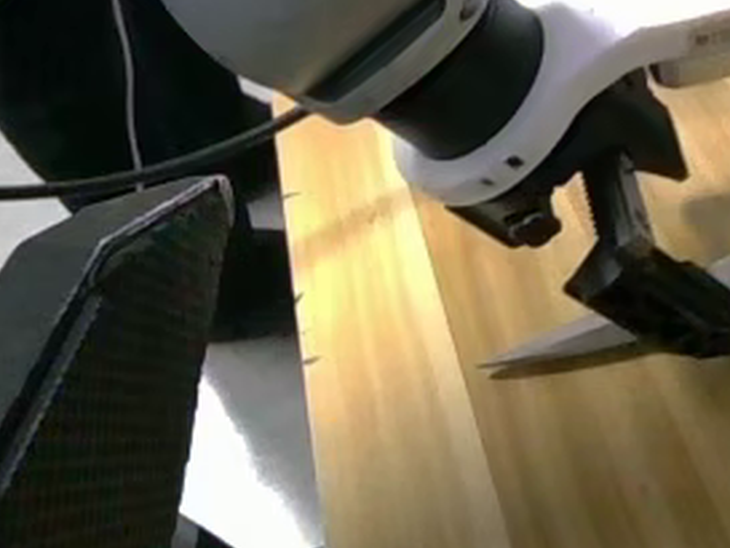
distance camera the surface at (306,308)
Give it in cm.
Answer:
41.2 cm
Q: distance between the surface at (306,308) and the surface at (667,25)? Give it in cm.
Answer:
19.7 cm
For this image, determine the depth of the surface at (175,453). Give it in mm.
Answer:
90 mm
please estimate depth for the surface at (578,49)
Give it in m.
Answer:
0.268 m
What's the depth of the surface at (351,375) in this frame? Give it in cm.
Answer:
37.8 cm
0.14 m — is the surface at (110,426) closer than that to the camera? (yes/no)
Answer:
Yes
